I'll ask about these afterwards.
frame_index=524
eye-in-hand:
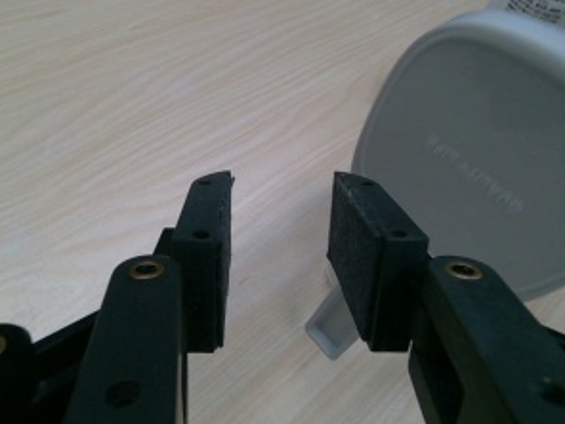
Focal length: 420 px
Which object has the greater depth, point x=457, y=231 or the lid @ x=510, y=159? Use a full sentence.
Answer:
When point x=457, y=231 and the lid @ x=510, y=159 are compared by camera distance, the farther is point x=457, y=231.
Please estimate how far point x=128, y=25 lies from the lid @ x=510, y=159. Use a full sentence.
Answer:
The lid @ x=510, y=159 lies at a distance from point x=128, y=25 of about 36 centimetres.
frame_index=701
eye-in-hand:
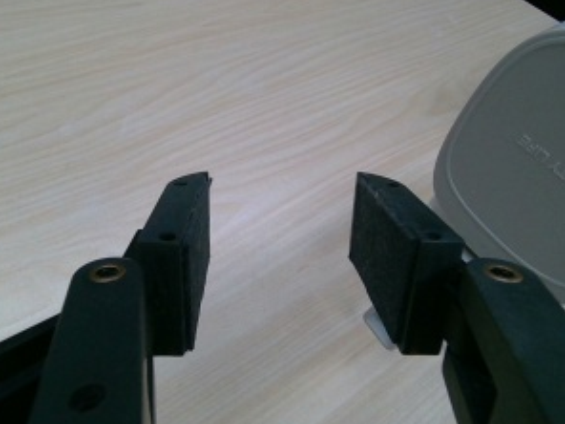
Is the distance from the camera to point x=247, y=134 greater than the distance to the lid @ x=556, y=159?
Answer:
yes
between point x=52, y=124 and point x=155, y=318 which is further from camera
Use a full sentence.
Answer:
Out of point x=52, y=124 and point x=155, y=318, the one further from the camera is point x=52, y=124.
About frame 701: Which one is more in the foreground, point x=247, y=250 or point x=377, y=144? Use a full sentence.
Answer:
Point x=247, y=250 and point x=377, y=144 differ in depth, and the closer of them is point x=247, y=250.
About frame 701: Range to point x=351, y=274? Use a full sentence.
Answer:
Relative to the camera, point x=351, y=274 sits at a depth of 26 centimetres.
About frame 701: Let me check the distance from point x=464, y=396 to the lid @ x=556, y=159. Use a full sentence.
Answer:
A string stretched from point x=464, y=396 to the lid @ x=556, y=159 would measure 9 centimetres.
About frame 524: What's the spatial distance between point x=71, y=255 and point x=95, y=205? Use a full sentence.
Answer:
The Euclidean distance from point x=71, y=255 to point x=95, y=205 measures 4 centimetres.
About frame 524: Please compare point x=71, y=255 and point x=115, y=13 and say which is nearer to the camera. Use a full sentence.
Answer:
Between point x=71, y=255 and point x=115, y=13, the one closer to the camera is point x=71, y=255.
